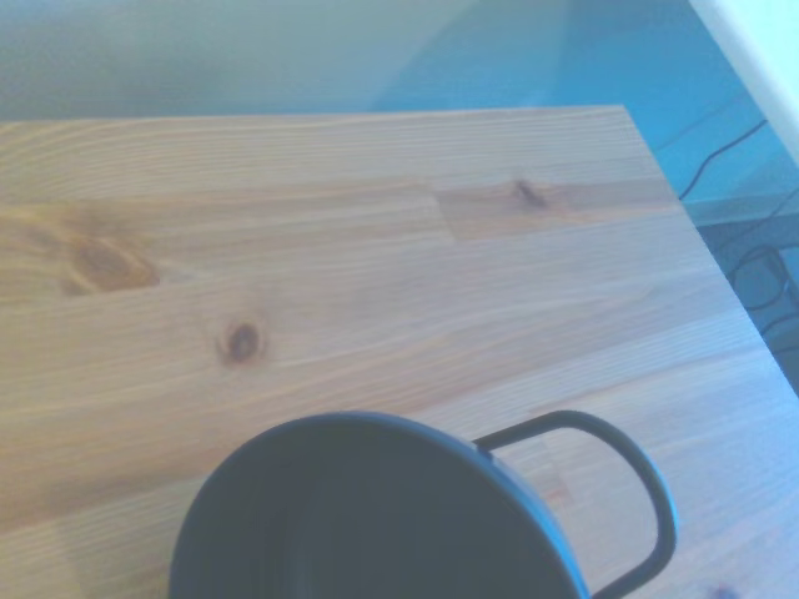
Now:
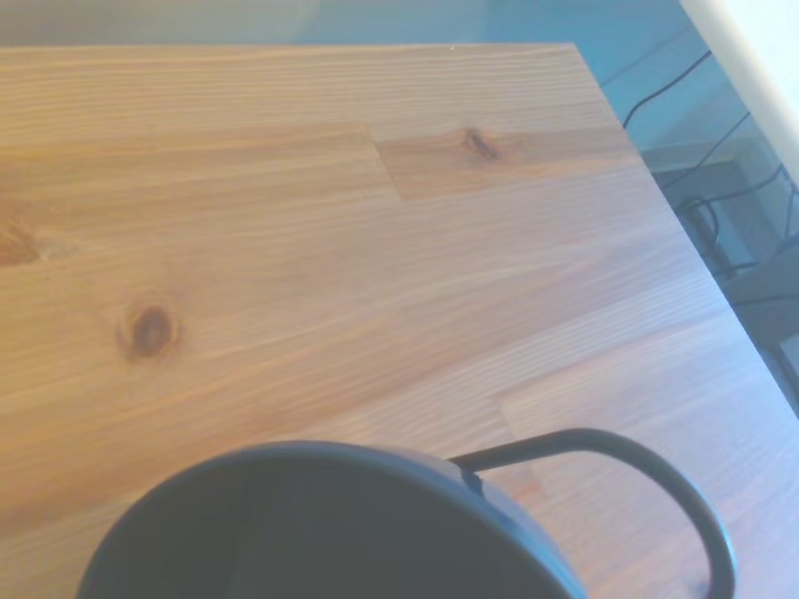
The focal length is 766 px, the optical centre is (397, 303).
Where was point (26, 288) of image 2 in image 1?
[150, 305]
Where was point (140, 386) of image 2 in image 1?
[234, 385]
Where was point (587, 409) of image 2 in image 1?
[617, 428]
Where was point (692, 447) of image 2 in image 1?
[718, 468]
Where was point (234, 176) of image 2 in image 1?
[313, 219]
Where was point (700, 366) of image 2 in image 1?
[731, 396]
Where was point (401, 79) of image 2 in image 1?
[459, 138]
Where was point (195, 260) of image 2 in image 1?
[280, 287]
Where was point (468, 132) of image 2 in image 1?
[518, 184]
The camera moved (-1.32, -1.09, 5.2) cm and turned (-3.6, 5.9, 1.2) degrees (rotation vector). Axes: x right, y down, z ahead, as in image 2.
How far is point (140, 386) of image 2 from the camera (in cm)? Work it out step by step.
Match in image 1: (234, 385)
Lens distortion: small
With the camera's turn undone = (234, 385) rotated by (3.6, -5.9, -1.2) degrees = (152, 342)
Shift in y = 342 - 386 = -44 px
Pixels from centre = 342 - 303 = 39 px
Depth = (focal length * move down - pixels from centre * move ahead) / shift = (766 * (-1.09) - 39 * 5.2) / (-44) = (-834.94 - 202.8) / (-44) = -1037.74 / (-44) = 23.6 cm
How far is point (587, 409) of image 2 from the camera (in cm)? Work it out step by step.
Match in image 1: (617, 428)
Lens distortion: small
With the camera's turn undone = (617, 428) rotated by (3.6, -5.9, -1.2) degrees = (534, 373)
Shift in x = 534 - 587 = -53 px
Pixels from centre = 534 - 397 = 137 px
Depth = (focal length * move right - pixels from centre * move ahead) / shift = (766 * (-1.32) - 137 * 5.2) / (-53) = (-1011.12 - 712.4) / (-53) = -1723.52 / (-53) = 32.5 cm
